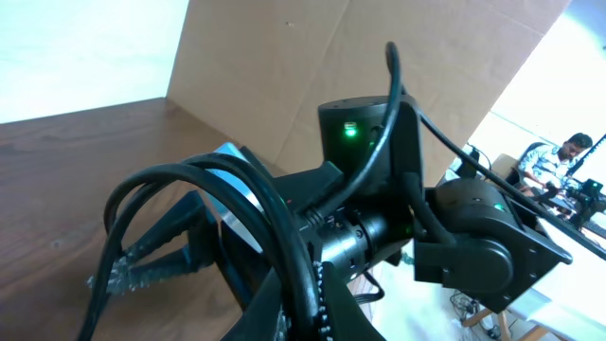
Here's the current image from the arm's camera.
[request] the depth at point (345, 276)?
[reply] ~0.198 meters
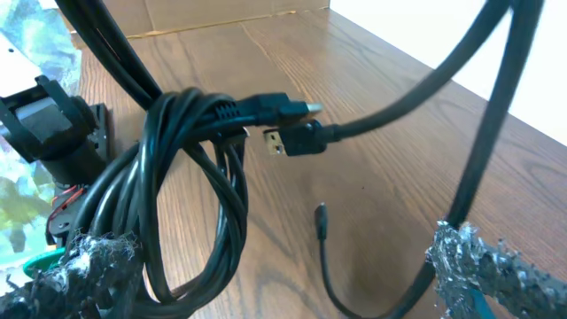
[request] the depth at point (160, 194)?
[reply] ~0.439 meters
